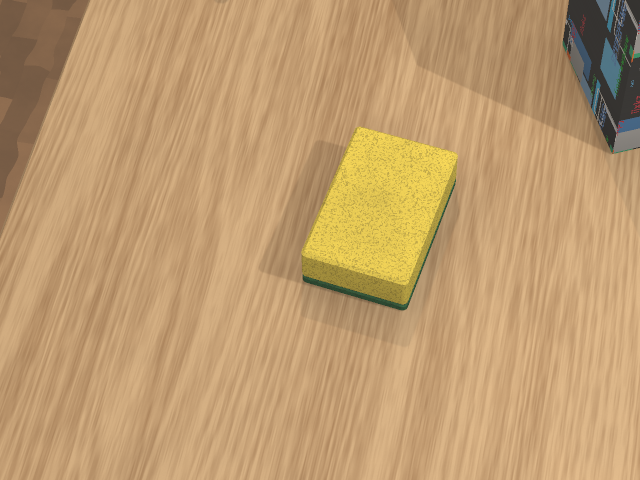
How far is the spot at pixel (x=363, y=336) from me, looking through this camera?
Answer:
I'd estimate 39.5 inches.
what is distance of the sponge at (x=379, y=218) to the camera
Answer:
About 39.9 inches from the camera.
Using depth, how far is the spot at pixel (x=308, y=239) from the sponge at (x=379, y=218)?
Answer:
Close to 1.8 inches.
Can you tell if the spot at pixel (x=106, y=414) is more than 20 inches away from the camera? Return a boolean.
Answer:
true
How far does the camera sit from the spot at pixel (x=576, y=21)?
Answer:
About 42.8 inches from the camera.
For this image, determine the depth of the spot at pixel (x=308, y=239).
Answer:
Around 39.6 inches.
